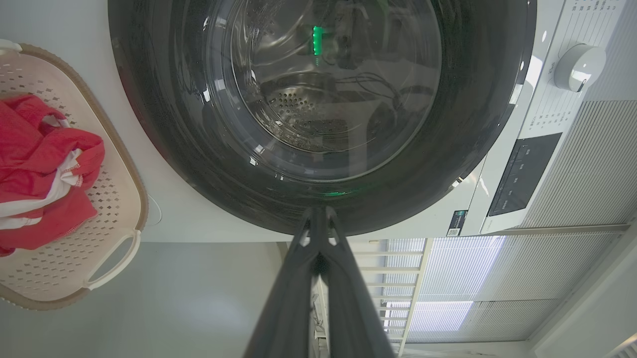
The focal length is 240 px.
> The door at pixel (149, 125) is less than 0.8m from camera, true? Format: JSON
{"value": true}
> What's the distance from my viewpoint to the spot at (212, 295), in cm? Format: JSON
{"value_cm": 94.8}
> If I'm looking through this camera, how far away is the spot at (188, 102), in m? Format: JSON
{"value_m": 0.333}
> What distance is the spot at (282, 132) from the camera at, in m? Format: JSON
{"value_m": 0.417}
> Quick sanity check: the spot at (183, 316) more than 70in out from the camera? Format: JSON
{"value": false}
